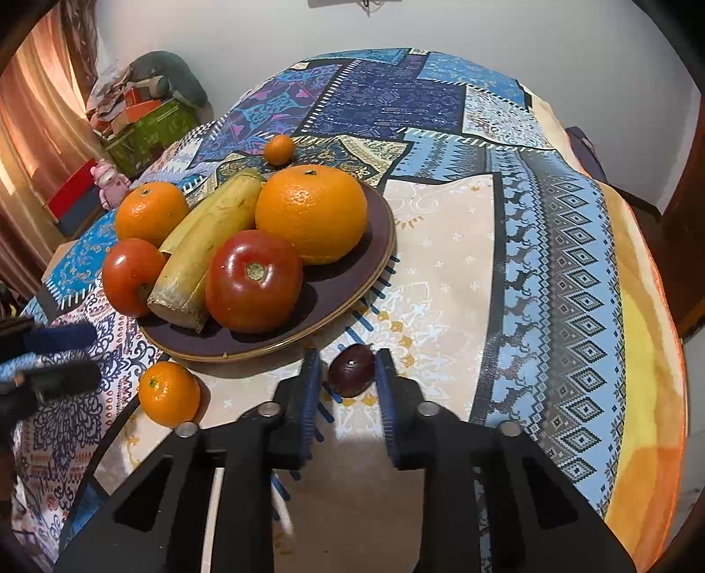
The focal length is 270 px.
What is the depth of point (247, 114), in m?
0.39
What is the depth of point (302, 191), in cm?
13.7
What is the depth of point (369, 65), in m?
0.37
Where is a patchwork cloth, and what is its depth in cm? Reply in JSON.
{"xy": [551, 247], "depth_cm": 12.3}
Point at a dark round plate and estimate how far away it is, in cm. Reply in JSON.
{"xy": [335, 304], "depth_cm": 13.2}
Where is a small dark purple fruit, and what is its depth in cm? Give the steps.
Position in the image: (353, 369)
Opposite edges: (333, 391), (372, 351)
Size in the image = √((372 − 333)² + (391 − 351)²) = 56 px
Actual size ≈ 2.5 cm
Depth = focal length × actual size ÷ size in the image = 270 × 2.5 ÷ 56 = 12.1 cm
